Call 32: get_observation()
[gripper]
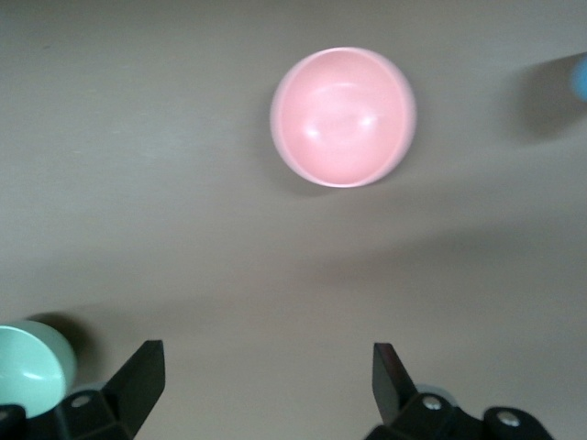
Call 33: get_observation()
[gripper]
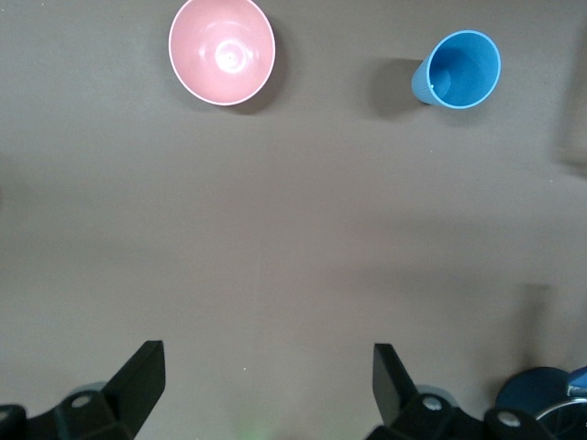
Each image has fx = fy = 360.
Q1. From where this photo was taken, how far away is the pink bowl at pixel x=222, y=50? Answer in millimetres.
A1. about 484 mm

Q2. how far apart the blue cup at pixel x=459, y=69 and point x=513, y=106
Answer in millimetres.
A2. about 110 mm

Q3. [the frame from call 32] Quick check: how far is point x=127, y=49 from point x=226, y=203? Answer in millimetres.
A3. about 209 mm

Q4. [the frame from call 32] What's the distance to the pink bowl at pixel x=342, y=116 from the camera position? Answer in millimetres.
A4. about 393 mm

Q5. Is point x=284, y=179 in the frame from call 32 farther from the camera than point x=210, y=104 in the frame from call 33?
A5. no

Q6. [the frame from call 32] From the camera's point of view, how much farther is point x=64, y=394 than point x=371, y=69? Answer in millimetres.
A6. about 88 mm

